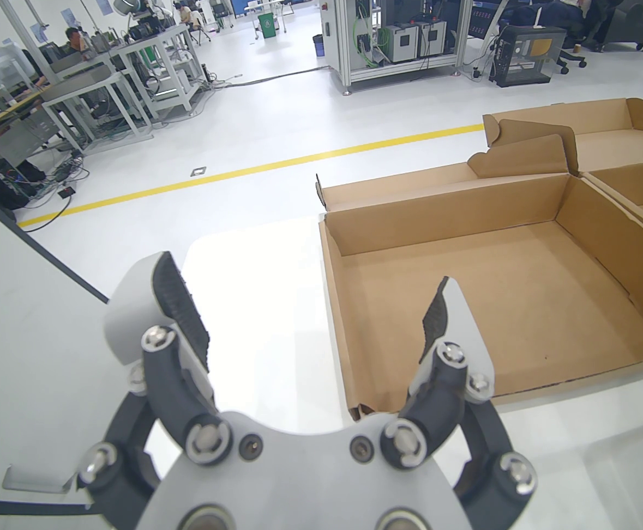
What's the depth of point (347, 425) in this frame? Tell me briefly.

Somewhere near 24.0 cm.

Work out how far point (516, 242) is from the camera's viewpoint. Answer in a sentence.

That's 34.2 cm.

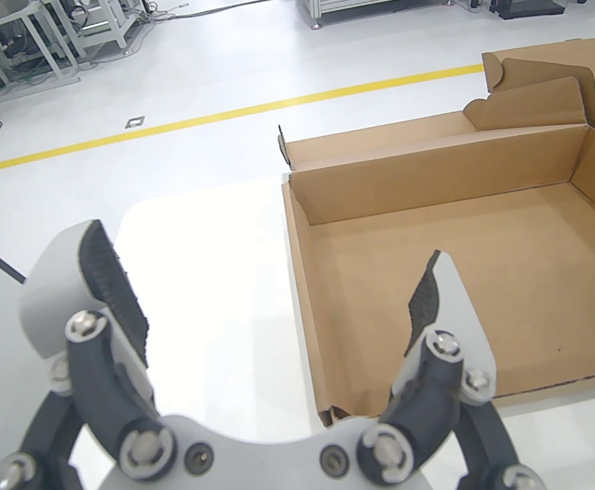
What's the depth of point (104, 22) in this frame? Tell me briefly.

Somewhere near 284.3 cm.

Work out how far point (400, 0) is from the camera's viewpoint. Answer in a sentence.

That's 286.1 cm.

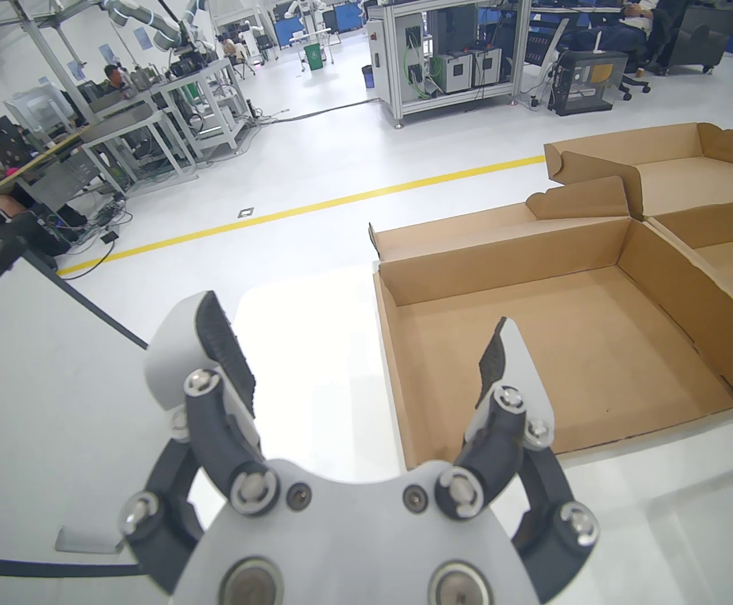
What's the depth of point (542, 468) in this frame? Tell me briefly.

Somewhere near 7.5 cm.

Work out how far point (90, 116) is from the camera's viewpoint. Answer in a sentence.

That's 277.3 cm.

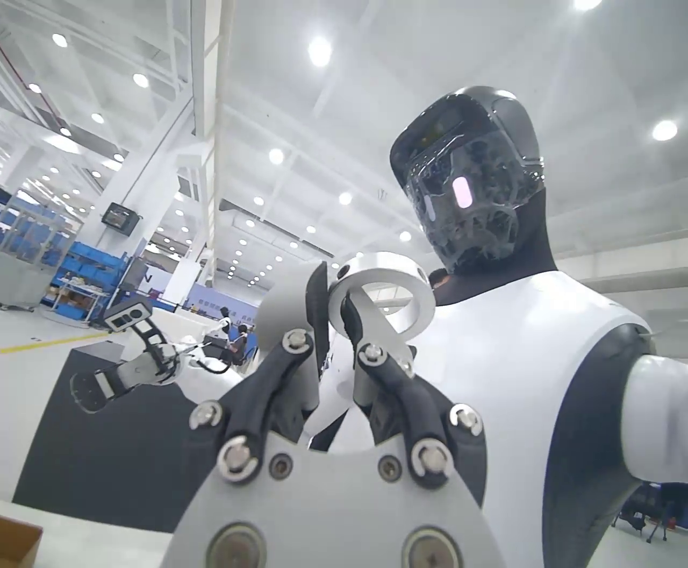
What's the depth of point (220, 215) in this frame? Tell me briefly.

Somewhere near 789.8 cm.

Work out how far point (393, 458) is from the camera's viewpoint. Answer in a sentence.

That's 6.1 cm.

